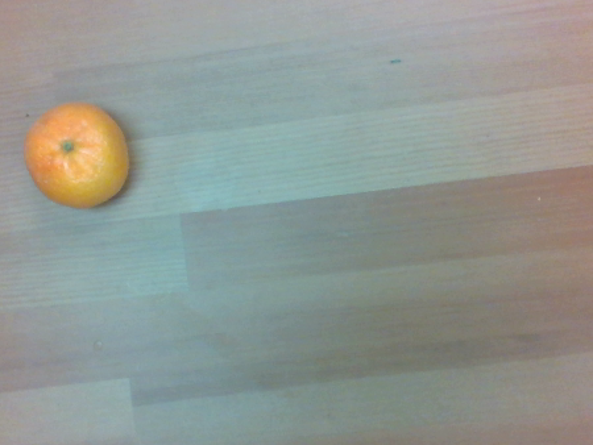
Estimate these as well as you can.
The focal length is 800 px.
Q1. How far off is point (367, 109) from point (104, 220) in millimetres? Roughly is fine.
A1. ~148 millimeters

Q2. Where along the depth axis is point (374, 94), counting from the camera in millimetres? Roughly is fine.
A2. ~419 millimeters

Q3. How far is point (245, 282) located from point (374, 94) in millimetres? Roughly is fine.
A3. ~118 millimeters

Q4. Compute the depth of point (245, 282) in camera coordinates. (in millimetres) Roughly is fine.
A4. ~411 millimeters

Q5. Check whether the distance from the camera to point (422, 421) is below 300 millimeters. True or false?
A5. false

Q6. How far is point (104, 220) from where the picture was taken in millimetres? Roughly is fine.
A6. ~412 millimeters

